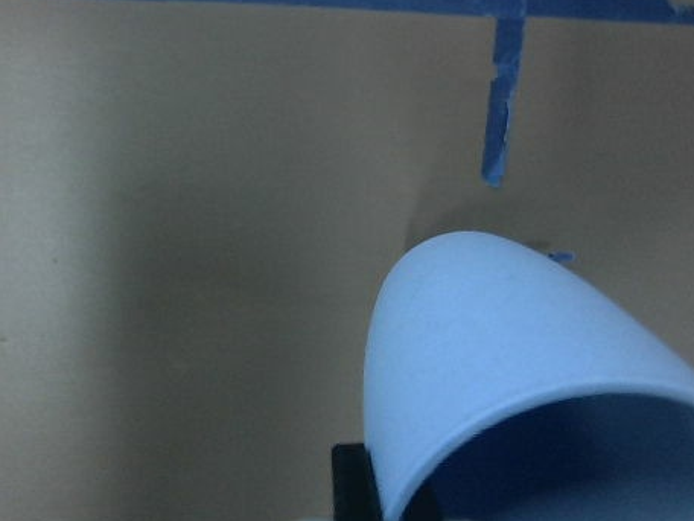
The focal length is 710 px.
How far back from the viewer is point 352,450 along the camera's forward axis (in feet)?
0.51

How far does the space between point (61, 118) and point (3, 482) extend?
0.14 meters

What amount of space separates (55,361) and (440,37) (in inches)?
7.10

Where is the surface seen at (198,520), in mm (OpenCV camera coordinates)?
(-57, 100, 274)

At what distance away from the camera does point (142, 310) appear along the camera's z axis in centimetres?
25.5

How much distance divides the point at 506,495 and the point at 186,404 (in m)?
0.13

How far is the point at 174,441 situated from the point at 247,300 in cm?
6.1

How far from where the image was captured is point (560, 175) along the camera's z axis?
254mm

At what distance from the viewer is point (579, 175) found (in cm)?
25.5

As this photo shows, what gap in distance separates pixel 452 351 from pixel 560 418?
0.187ft

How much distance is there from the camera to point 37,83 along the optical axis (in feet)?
0.77

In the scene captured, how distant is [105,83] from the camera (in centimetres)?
23.7

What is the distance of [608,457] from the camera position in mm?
181

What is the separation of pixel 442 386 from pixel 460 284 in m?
0.05

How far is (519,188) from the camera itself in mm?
254

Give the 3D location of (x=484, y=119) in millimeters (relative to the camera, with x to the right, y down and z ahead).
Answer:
(48, -49, 248)

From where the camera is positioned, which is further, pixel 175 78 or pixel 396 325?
pixel 175 78

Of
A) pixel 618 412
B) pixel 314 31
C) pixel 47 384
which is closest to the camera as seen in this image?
pixel 618 412

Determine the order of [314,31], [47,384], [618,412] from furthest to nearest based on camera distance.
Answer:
1. [47,384]
2. [314,31]
3. [618,412]

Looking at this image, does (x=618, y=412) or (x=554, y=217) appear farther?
(x=554, y=217)

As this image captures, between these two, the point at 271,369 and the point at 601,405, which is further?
the point at 271,369

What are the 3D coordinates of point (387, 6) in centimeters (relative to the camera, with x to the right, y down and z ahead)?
(1.4, -8.6, 23.8)

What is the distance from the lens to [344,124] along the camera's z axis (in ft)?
0.80
